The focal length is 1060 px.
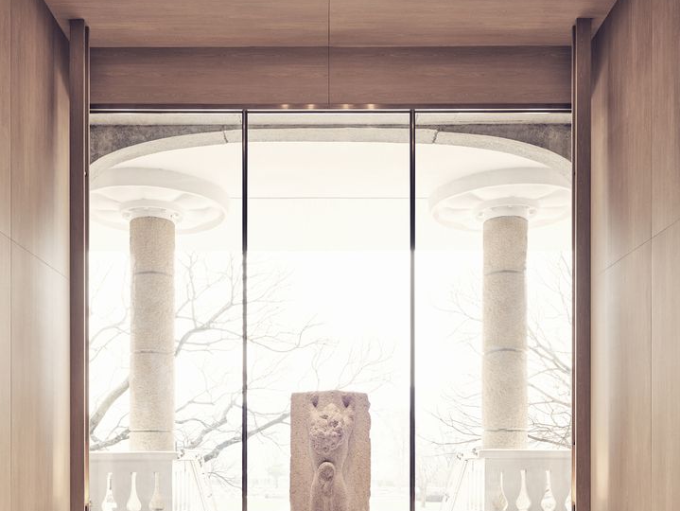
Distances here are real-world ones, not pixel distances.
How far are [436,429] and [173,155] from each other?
2.87m

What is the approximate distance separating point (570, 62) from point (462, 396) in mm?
2633

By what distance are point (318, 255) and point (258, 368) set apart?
959mm

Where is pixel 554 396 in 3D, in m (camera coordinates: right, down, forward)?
(1.59, 1.04, 7.86)

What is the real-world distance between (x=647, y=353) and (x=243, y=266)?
10.1 ft

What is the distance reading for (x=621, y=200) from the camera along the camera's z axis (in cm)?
693

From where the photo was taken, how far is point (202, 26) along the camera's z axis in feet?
25.2

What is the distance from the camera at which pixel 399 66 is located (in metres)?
8.05

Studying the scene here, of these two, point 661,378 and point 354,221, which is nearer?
point 661,378

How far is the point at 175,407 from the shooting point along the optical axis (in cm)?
787

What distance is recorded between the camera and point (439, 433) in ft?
25.8

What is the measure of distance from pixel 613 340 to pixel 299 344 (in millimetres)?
2317

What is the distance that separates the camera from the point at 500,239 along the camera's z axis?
26.1 feet

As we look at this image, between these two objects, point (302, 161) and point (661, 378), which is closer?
point (661, 378)

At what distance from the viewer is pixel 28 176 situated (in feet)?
22.1

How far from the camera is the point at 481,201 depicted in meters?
8.10

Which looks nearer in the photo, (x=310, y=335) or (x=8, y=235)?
(x=8, y=235)

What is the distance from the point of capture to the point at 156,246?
26.2 ft

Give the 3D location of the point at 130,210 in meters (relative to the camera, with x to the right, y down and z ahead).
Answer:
(-1.59, -0.34, 8.08)

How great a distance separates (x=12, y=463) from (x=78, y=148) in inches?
99.7

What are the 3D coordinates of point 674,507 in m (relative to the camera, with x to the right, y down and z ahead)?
(1.82, 1.37, 5.75)
